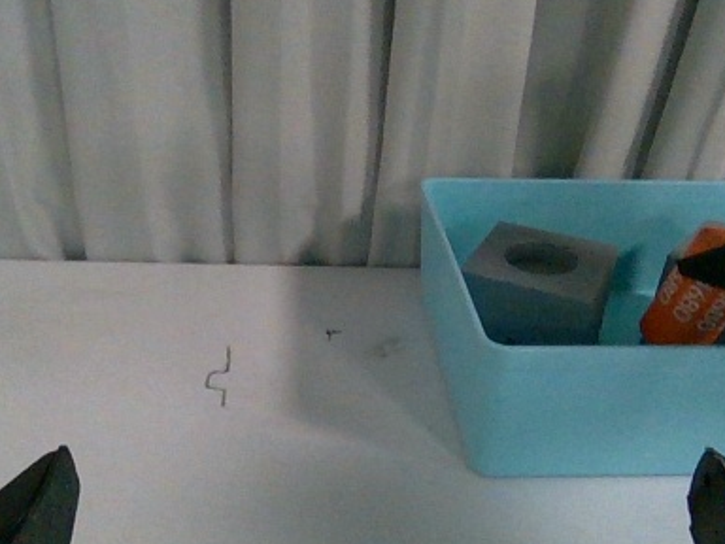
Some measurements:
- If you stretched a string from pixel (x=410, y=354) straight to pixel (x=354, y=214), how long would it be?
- 14.6 cm
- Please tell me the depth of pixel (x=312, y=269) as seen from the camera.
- 67.7 cm
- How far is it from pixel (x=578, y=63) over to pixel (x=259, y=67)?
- 25.2 cm
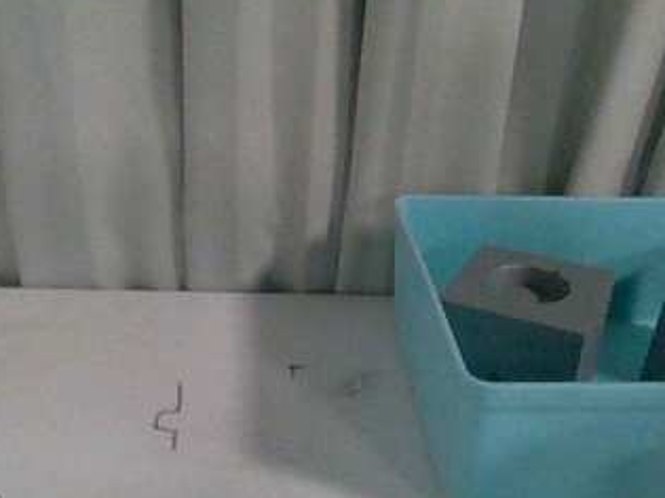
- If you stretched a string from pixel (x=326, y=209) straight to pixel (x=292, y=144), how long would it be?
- 5.9 cm
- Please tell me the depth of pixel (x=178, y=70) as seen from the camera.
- 58.2 cm
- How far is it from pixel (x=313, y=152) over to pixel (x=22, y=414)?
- 27.3 cm
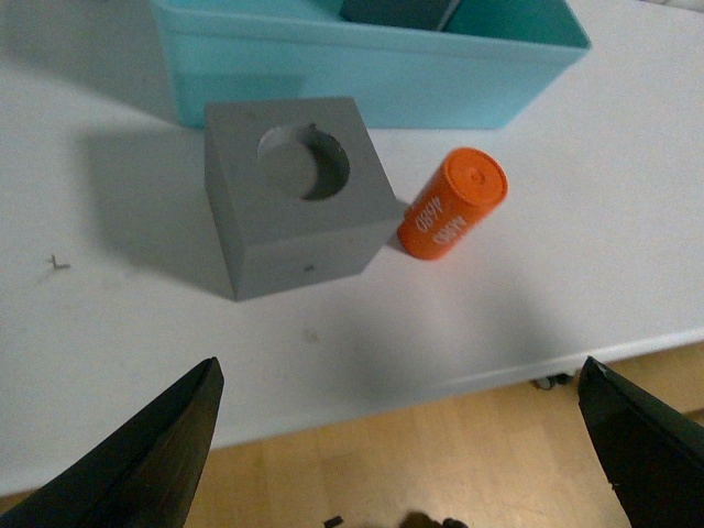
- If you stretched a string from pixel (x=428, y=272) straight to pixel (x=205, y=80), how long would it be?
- 19.8 cm
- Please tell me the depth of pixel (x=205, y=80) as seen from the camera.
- 27.2 cm
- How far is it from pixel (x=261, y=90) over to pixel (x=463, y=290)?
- 20.1 cm
